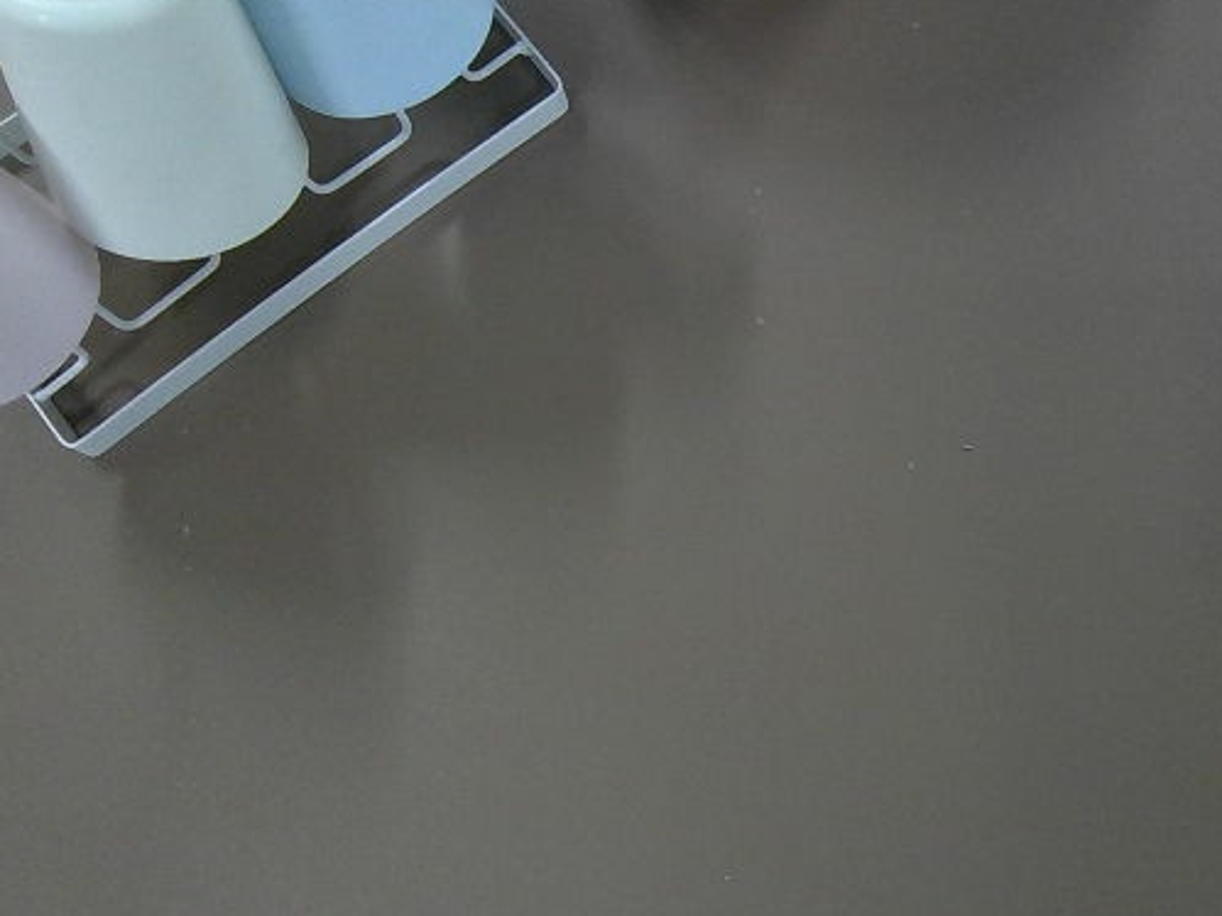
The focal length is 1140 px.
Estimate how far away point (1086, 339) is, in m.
0.42
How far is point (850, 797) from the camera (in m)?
0.39
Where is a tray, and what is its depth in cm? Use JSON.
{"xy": [172, 319], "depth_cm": 43.1}
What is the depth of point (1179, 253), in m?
0.43
